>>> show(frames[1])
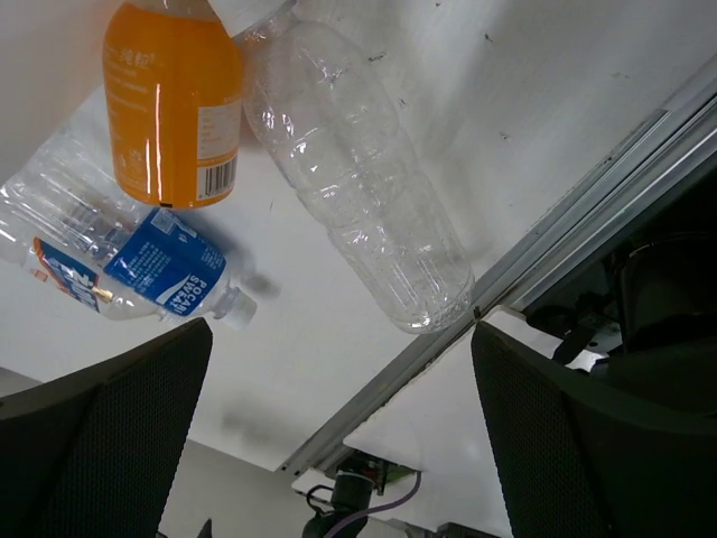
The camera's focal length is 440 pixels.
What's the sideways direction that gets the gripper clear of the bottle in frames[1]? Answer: right
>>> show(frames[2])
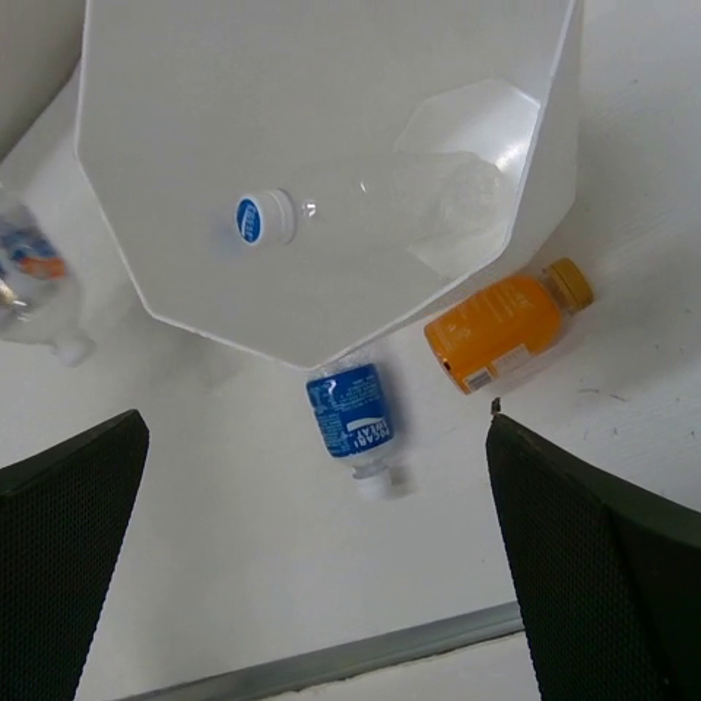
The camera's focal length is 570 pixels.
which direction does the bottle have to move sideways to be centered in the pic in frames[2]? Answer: left
